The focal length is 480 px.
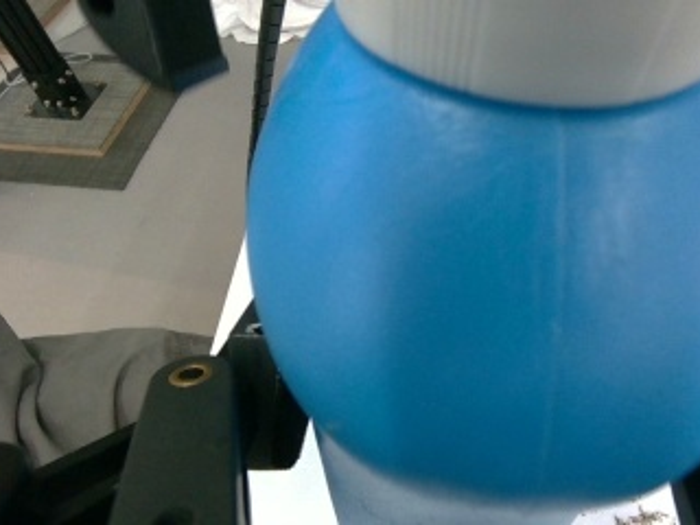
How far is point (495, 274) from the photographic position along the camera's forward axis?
5.0 centimetres

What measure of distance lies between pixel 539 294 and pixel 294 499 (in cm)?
23.0

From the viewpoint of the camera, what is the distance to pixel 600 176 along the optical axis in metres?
0.047

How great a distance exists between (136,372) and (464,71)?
14.71 inches

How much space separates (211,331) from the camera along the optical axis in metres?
1.067

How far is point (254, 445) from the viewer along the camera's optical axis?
0.273 feet

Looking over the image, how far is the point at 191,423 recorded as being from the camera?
7.0cm

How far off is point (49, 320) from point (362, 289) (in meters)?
1.257

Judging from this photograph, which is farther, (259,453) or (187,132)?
(187,132)

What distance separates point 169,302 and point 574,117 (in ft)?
3.781

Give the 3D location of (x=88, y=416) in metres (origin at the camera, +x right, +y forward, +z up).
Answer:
(-0.183, 0.351, -0.109)

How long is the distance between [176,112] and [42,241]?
525 millimetres

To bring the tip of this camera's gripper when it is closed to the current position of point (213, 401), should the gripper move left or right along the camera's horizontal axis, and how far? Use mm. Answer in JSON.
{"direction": "left", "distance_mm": 40}

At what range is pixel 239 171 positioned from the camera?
4.315ft

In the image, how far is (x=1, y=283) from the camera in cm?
117.8

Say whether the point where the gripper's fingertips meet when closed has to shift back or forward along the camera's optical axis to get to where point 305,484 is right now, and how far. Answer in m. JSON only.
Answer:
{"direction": "forward", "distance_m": 0.135}

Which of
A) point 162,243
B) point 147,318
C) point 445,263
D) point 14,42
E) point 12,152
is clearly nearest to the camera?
point 445,263

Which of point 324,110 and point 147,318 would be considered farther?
point 147,318

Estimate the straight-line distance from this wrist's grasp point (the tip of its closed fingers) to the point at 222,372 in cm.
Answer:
5.1

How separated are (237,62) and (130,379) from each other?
146.0 centimetres

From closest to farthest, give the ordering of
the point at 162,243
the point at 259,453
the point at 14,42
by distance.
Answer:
the point at 259,453
the point at 162,243
the point at 14,42

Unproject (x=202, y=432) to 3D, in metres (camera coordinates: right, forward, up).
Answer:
(-0.020, 0.068, -0.024)

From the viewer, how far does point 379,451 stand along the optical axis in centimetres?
6.0

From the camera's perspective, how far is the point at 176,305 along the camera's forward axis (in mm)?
1105

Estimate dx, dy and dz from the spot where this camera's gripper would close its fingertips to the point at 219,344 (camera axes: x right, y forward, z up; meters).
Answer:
(-0.097, 0.185, -0.043)

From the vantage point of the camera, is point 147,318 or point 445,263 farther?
point 147,318

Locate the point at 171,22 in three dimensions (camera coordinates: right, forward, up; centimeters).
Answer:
(-2.4, 6.8, 3.3)
